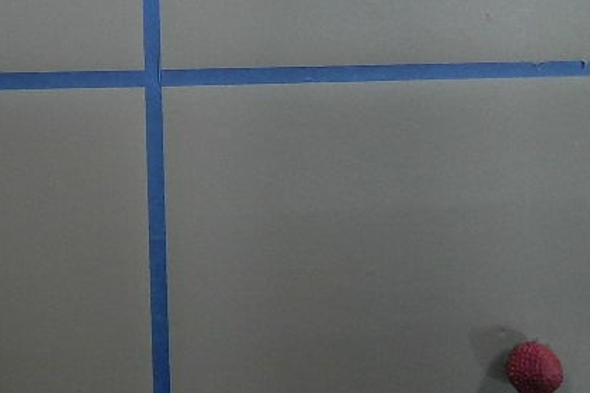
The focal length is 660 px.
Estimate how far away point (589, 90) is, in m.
0.408
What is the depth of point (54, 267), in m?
0.378
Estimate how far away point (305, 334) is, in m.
0.387
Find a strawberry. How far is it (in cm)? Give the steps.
Pixel: (533, 365)
Edge pixels: (515, 385), (553, 353)
Apparent size = √((553 − 515)² + (385 − 353)²) = 50 px
Actual size ≈ 2.8 cm
Depth = focal length × actual size ÷ apparent size = 660 × 2.8 ÷ 50 = 37.0 cm
